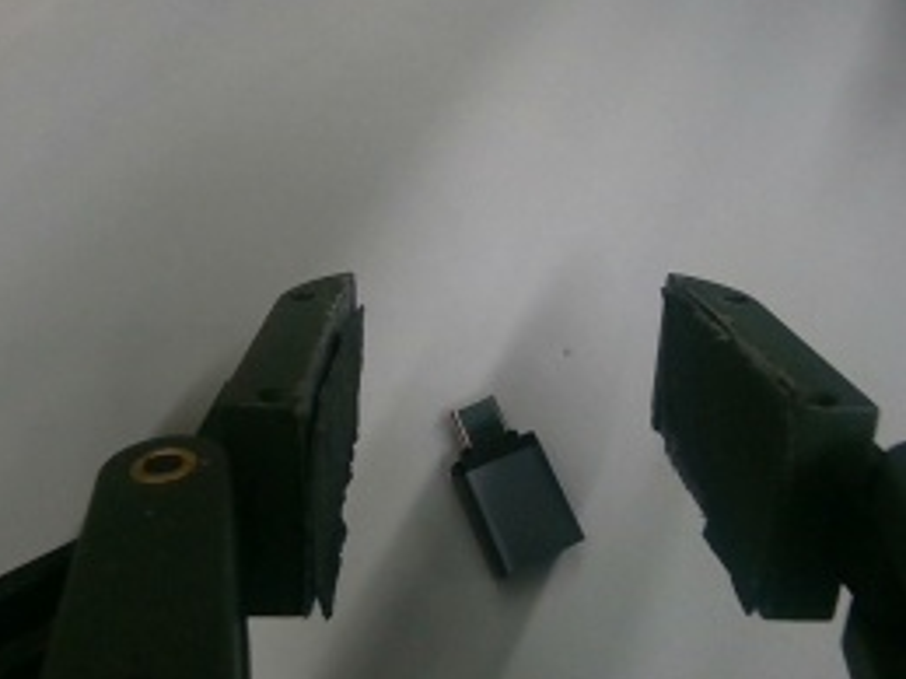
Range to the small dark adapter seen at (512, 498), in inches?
I'd say 4.5 in.
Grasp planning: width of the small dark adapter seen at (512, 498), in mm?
I'd estimate 15 mm.
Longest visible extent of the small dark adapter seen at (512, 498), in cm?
My estimate is 2.6 cm.
